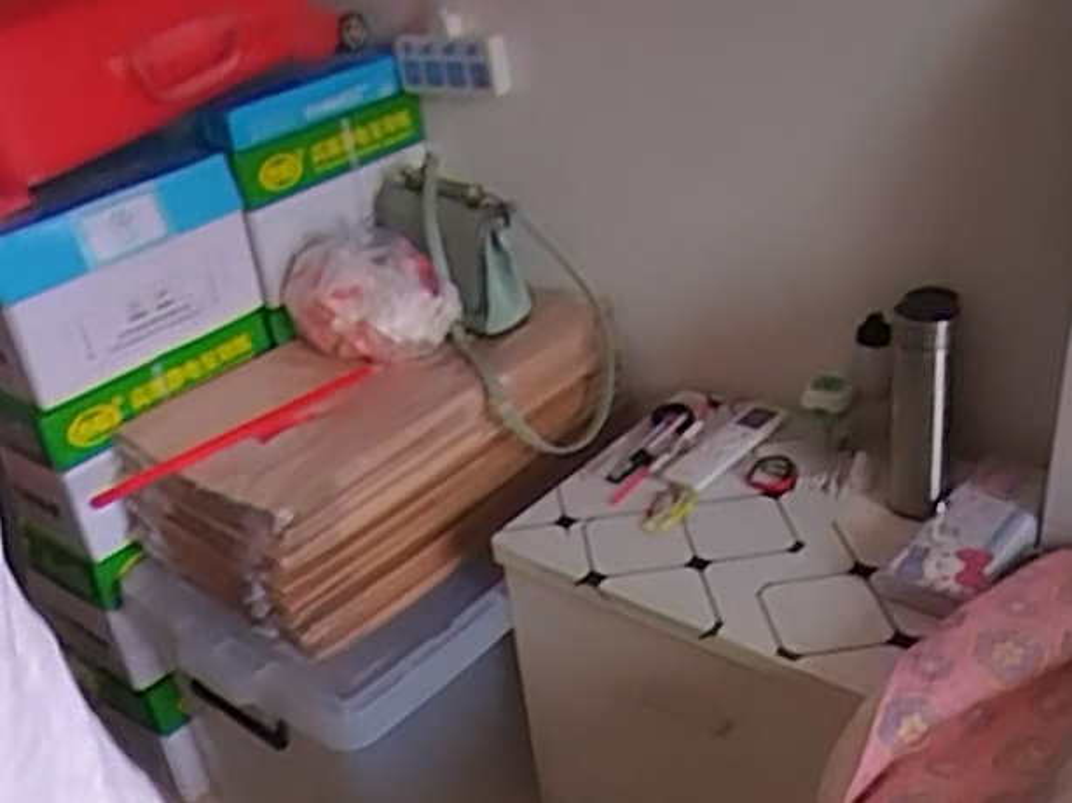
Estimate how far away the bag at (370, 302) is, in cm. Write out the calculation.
Opposite edges: (281, 296), (458, 296)
Physical span ≈ 23.4 cm
Apparent span = 458 − 281 = 177 px
Focal length ≈ 1130 px
Distance = focal length × physical span / apparent span = 1130 × 23.4 / 177 = 149.4 cm
